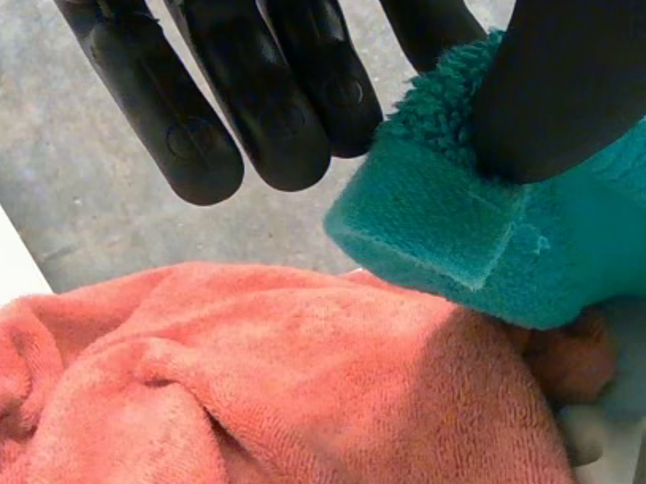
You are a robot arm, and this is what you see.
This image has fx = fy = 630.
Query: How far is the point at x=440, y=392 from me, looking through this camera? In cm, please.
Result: I'd say 25.5 cm.
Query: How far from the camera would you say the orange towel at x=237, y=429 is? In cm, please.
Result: 26.4 cm or so.
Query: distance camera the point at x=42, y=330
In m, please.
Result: 0.366 m from the camera.
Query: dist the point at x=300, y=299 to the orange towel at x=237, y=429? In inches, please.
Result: It's about 3.8 in.
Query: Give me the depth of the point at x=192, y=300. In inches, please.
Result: About 15.7 in from the camera.
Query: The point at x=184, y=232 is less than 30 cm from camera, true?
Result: No.
